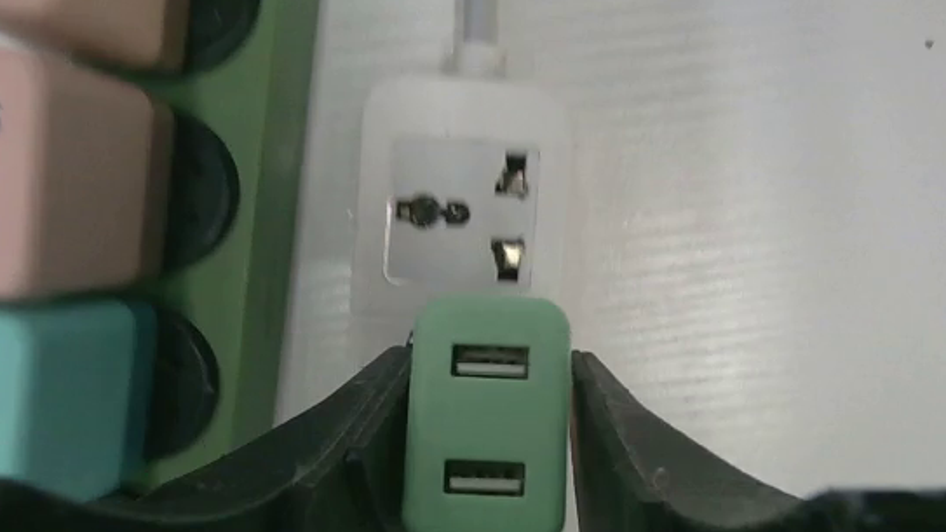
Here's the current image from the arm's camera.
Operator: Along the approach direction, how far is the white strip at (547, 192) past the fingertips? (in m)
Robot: 0.034
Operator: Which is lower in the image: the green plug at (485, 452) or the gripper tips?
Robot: The green plug at (485, 452)
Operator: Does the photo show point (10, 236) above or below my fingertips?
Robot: Above
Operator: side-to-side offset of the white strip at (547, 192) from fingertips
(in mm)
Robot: right by 11
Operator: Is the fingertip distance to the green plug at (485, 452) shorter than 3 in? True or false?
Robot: True
